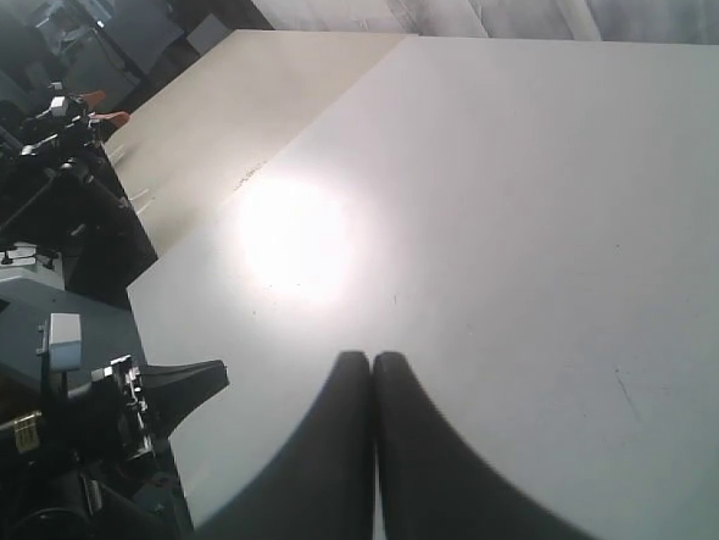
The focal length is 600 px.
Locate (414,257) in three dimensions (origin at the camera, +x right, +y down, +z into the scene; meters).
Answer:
(0.067, -0.015, 0.723)

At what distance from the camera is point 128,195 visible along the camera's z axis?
154.7 cm

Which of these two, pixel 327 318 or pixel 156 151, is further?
pixel 156 151

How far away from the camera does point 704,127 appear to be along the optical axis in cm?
61.8

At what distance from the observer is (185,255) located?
3.510ft

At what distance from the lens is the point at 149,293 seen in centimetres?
103.9

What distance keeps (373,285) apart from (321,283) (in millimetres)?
92

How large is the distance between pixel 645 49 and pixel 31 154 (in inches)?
57.80

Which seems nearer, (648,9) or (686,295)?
(686,295)

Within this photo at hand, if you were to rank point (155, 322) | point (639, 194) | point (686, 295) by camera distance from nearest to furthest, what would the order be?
point (686, 295), point (639, 194), point (155, 322)

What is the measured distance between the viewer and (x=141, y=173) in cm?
163.0

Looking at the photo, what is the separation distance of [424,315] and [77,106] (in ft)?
4.449

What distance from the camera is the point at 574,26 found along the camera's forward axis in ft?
3.008

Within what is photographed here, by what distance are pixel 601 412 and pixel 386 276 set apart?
316 millimetres

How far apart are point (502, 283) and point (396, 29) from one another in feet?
2.924

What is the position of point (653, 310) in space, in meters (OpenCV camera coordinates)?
(0.244, 0.033, 0.505)

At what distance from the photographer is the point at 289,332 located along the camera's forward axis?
75.2cm

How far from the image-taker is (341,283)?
30.12 inches

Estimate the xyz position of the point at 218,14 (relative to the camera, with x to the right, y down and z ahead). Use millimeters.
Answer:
(-636, -1157, 2672)

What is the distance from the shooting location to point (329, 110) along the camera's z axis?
3.949 ft

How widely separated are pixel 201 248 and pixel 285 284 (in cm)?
29.5

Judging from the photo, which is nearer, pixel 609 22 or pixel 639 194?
pixel 639 194

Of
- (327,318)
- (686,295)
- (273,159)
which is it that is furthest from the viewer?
(273,159)
